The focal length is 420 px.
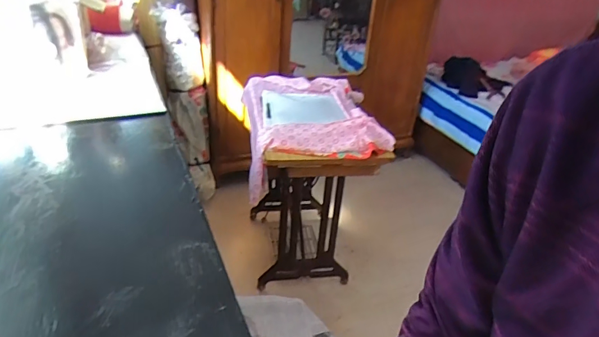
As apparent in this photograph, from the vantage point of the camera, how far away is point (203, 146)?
2364 millimetres

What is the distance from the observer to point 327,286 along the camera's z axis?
1.918 meters

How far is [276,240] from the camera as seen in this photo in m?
2.096

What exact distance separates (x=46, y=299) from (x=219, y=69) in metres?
1.532

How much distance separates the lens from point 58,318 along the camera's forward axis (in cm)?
64.7

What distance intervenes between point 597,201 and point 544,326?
75 mm

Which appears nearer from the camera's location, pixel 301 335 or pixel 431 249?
pixel 301 335

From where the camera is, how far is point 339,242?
6.706ft

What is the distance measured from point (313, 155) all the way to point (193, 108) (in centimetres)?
108.1

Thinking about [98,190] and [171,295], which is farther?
[98,190]

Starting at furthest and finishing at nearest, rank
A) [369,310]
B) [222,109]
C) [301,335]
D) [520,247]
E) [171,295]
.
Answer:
1. [222,109]
2. [369,310]
3. [301,335]
4. [171,295]
5. [520,247]

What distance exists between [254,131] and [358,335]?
921mm

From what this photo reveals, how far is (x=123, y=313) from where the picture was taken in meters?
0.644

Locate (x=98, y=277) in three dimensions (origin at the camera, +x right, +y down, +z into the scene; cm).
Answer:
(-34.9, 18.9, 73.0)

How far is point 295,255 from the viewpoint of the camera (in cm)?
194.8

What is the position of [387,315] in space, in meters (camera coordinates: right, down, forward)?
(0.393, 0.657, 1.879)

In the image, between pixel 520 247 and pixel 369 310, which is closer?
pixel 520 247

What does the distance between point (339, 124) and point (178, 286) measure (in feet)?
3.143

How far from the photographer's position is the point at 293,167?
1.376m

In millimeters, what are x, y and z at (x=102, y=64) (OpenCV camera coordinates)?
(-804, -426, 1715)

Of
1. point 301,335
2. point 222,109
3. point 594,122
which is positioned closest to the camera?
point 594,122

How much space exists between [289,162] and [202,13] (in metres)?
0.888

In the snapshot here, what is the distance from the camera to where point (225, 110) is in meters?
2.224
